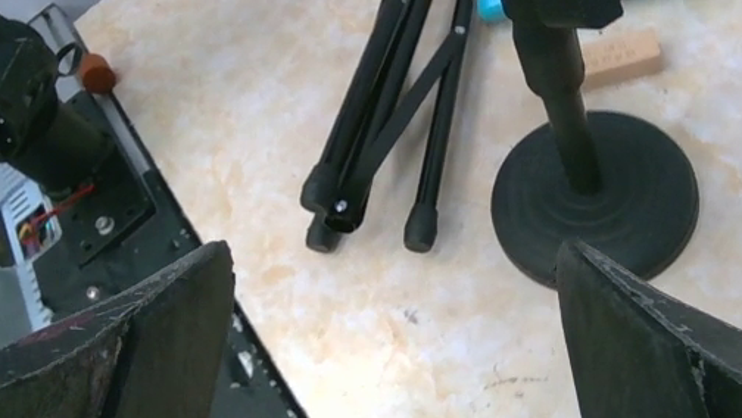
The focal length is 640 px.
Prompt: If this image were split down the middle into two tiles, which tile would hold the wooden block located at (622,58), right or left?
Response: right

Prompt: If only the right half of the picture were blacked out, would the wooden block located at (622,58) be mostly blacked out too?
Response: yes

